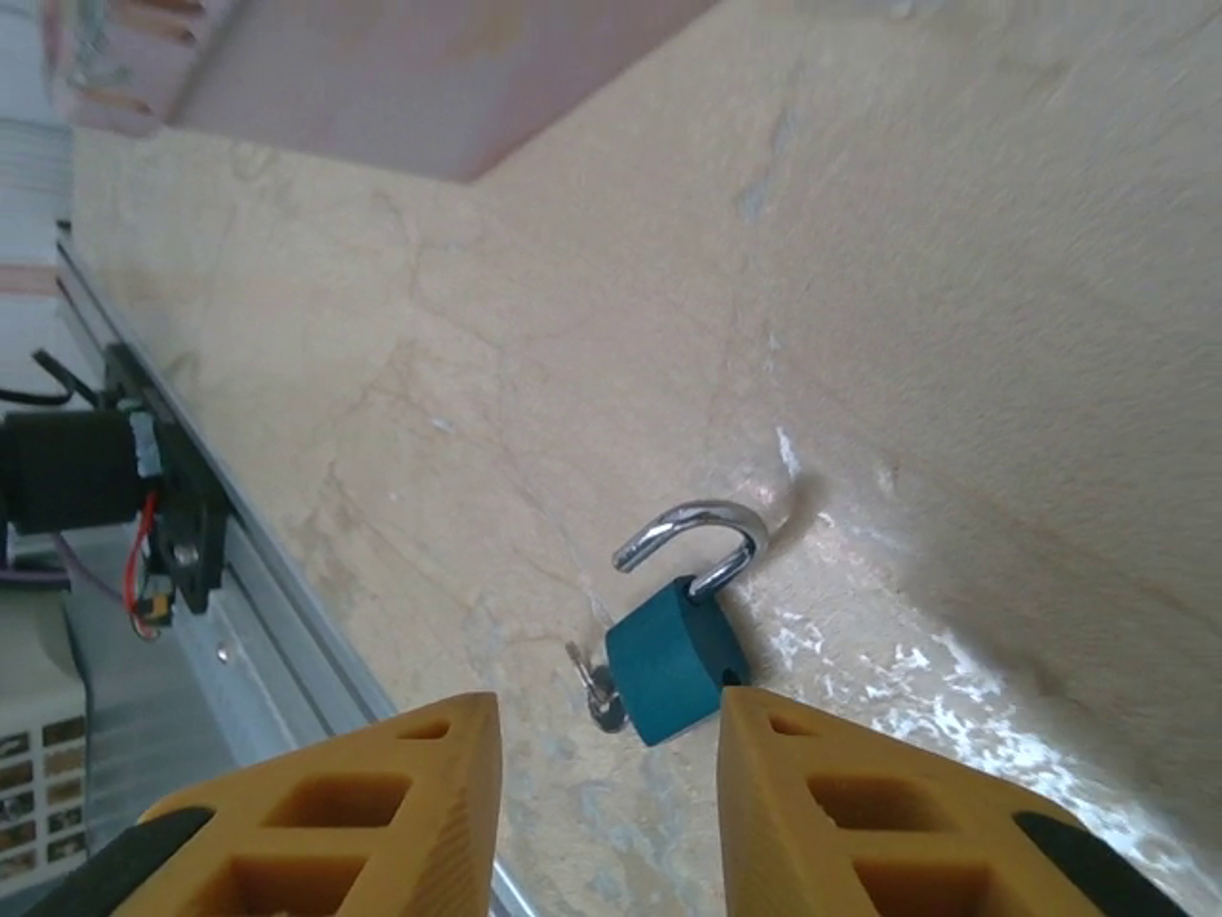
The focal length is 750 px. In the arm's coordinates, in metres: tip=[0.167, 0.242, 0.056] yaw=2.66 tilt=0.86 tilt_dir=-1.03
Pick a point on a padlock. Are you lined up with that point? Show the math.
Padlock: at (674, 661)
Where the gripper would land if lowered vertically: (812, 639)
Offset right in the image ≈ -0.020 m
Offset up in the image ≈ -0.006 m
Image right, in the arm's axes = (cos(yaw), sin(yaw)) = (cos(2.66), sin(2.66)) = (-0.886, 0.463)
Image up, in the arm's axes = (-sin(yaw), cos(yaw)) = (-0.463, -0.886)
Move = offset right × image right + offset up × image up = -0.020 × (-0.886, 0.463) + (-0.006) × (-0.463, -0.886) = (0.020, -0.004) m
New position = tip + move = (0.167, 0.242) + (0.020, -0.004) = (0.187, 0.238) m
Distance to move = √(0.020² + (-0.004)²) = 0.02040 m
Lined up (within 0.02 m)? 0.02040 ≥ 0.02, so no
